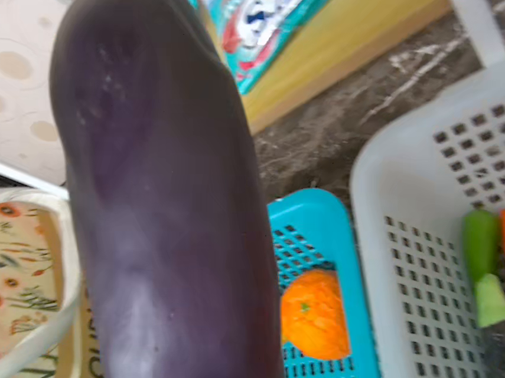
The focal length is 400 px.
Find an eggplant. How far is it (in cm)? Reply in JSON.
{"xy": [163, 191], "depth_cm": 8.0}
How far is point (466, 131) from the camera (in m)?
0.237
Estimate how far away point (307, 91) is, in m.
0.242
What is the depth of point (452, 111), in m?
0.230
